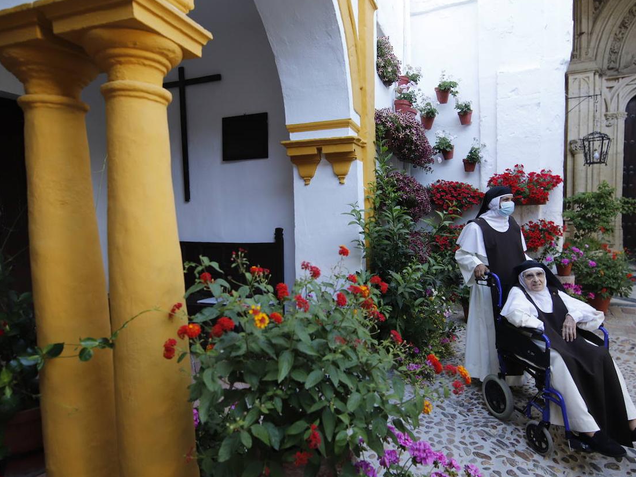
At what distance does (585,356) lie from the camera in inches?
92.3

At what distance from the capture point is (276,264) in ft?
14.4

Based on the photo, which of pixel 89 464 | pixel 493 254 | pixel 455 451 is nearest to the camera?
pixel 89 464

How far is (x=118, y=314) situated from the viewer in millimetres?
1409

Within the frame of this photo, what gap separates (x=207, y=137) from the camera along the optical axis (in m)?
4.67

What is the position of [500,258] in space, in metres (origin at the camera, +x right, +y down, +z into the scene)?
(1.40, 0.15, 3.07)

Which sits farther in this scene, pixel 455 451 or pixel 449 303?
pixel 449 303

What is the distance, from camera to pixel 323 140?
3633 mm

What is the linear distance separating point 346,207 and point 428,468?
2.17 metres

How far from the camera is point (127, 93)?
4.53 ft

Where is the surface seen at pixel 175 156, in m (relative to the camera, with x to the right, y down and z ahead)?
(-1.66, -0.97, 4.88)

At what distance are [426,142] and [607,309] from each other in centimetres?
310

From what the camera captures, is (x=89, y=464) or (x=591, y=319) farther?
(x=591, y=319)

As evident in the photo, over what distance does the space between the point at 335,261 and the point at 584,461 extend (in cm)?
229

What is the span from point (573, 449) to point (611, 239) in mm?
6929

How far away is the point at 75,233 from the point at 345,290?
1024 millimetres

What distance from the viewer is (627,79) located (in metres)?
7.56

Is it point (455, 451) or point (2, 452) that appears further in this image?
point (455, 451)

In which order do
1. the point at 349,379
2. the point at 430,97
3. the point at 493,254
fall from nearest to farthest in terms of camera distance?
the point at 349,379 → the point at 493,254 → the point at 430,97

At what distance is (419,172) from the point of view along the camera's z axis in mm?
5956

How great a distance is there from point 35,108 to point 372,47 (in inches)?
136

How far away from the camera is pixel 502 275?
3.04m

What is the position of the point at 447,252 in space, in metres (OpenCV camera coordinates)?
(1.44, 0.15, 4.47)
